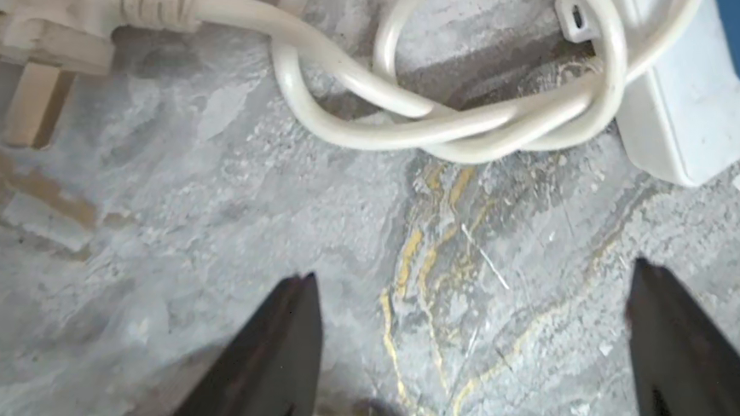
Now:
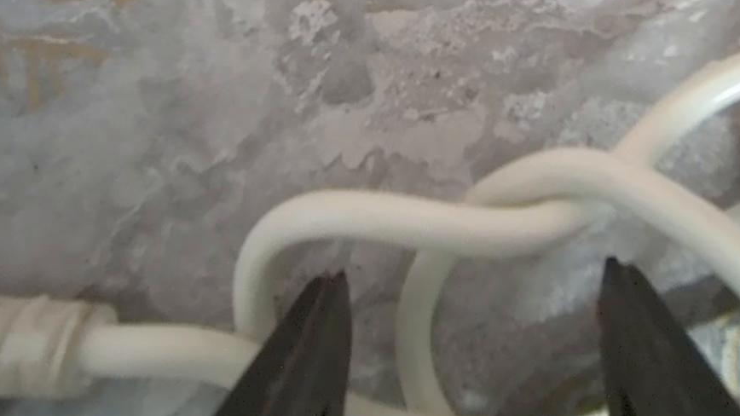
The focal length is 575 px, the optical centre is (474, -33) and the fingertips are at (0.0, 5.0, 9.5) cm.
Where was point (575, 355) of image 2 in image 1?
[478, 82]
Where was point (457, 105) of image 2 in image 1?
out of view
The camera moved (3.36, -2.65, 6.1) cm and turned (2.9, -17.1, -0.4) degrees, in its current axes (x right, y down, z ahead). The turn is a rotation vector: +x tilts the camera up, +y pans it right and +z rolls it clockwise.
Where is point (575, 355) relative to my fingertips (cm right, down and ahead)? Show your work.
Same point in image 1: (478, 82)
Lens distortion: small
With the camera's turn undone = (478, 82) rotated by (-2.9, 17.1, 0.4) degrees = (655, 120)
Parallax in y = 120 − 355 = -235 px
Pixels from centre = 120 − (-33) = 153 px
Depth = (focal length × move down − pixels from centre × move ahead) / parallax = (575 × (-2.65) − 153 × 6.1) / (-235) = (-1523.75 − 933.3) / (-235) = -2457.05 / (-235) = 10.5 cm
Right of the camera ≈ 1.9 cm
Down from the camera ≈ 6.7 cm
From the fingertips = (right, down, depth) − fingertips = (1.9, 6.7, 10.5) − (0.0, 5.0, 9.5) = (1.9, 1.7, 1.0) cm
Would the fingertips close on that exact spot? maybe
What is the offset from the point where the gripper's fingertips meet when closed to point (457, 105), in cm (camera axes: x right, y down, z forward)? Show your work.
Same point in image 1: out of view, so can't triangulate
Estimated depth ≈ 11.2 cm
Right of the camera ≈ -0.3 cm
Down from the camera ≈ 2.5 cm
From the fingertips = (right, down, depth) − fingertips = (-0.3, 2.5, 11.2) − (0.0, 5.0, 9.5) = (-0.3, -2.5, 1.7) cm
Would the fingertips close on that exact spot? no
